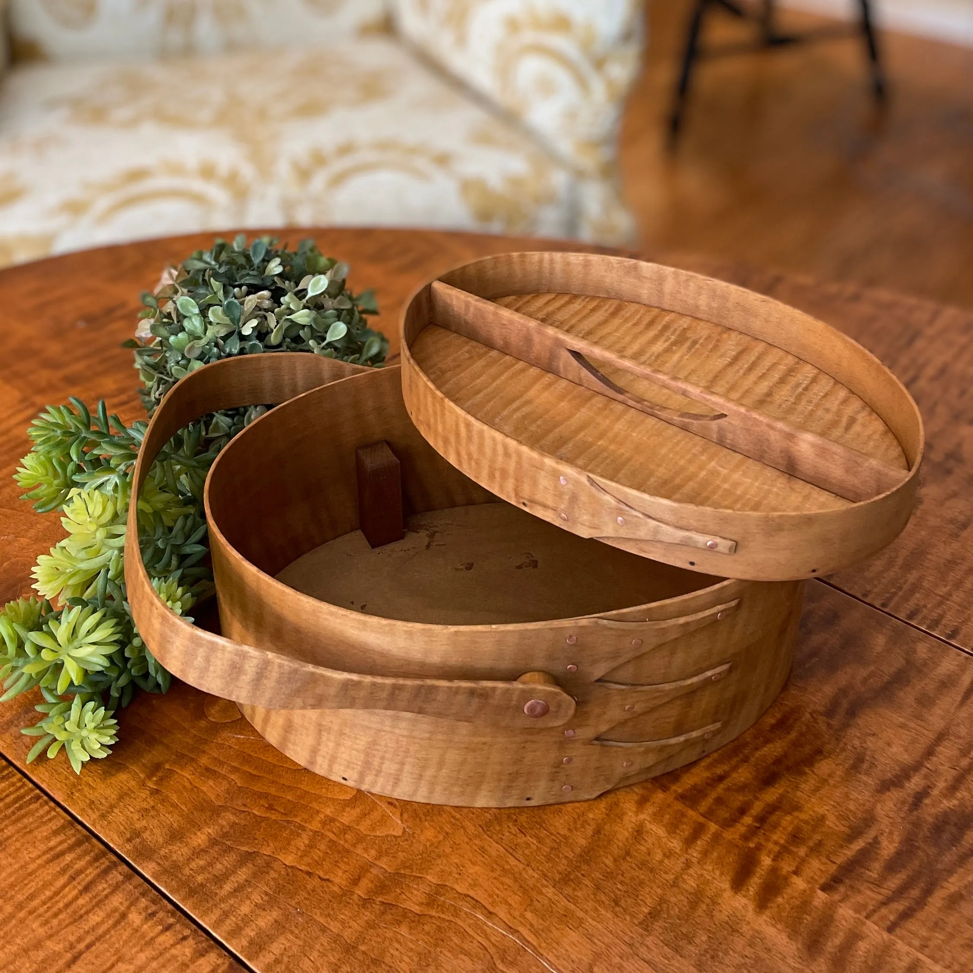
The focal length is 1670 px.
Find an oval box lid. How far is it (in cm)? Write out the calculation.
Pixel: (663, 412)
Opposite edges: (406, 334), (912, 489)
Size in pixels = √((912 − 406)² + (489 − 334)²) = 529 px
Physical size ≈ 25.2 cm
Depth = focal length × physical size ÷ size in pixels = 1670 × 25.2 ÷ 529 = 79.6 cm
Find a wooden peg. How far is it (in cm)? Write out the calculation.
Pixel: (380, 493)
Opposite edges: (374, 443), (383, 544)
Size in pixels = √((383 − 374)² + (544 − 443)²) = 101 px
Physical size ≈ 5.3 cm
Depth = focal length × physical size ÷ size in pixels = 1670 × 5.3 ÷ 101 = 87.6 cm
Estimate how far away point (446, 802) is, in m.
0.769
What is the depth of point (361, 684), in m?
0.707
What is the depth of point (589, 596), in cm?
85.1
